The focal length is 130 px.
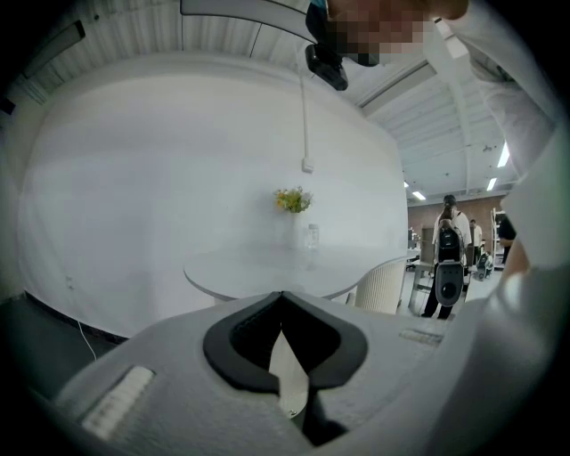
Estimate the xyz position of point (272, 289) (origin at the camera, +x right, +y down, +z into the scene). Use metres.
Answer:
(-0.022, 0.108, 0.216)

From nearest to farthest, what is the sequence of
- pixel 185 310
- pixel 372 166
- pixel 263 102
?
pixel 185 310, pixel 263 102, pixel 372 166

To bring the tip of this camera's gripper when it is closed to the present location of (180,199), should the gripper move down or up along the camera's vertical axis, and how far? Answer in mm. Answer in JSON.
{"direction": "up", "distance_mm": 207}

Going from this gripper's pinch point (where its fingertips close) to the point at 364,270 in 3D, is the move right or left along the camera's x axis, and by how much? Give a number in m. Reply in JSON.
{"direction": "right", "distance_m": 0.206}

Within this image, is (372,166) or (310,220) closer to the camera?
(310,220)

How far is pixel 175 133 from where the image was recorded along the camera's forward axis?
599 millimetres

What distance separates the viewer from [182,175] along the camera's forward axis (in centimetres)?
63.0

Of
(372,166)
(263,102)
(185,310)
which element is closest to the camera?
(185,310)

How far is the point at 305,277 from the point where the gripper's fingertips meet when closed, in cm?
18.9

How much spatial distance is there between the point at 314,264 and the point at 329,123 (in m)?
1.410

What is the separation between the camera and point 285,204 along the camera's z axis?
0.719 m

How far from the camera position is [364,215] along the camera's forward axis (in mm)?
1229

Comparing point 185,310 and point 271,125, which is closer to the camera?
point 185,310

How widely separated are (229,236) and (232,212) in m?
0.140

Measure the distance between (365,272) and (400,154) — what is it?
359.9 centimetres

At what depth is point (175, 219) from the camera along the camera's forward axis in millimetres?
616

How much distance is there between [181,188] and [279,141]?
2.374 ft

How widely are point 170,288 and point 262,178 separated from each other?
2.810 ft

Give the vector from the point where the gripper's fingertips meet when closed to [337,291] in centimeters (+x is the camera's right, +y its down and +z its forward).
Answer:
(8.0, 5.6, 9.5)

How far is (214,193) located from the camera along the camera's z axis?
70.6 centimetres

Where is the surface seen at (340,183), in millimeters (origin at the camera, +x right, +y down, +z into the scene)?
(492, -387, 1106)

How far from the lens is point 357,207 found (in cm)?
118.7

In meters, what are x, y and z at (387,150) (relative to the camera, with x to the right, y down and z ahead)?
(1.605, -1.184, 1.628)

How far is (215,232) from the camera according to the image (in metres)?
0.703

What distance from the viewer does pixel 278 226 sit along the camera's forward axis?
0.855 metres

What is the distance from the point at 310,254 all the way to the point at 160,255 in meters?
0.793

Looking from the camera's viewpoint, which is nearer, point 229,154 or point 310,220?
point 229,154
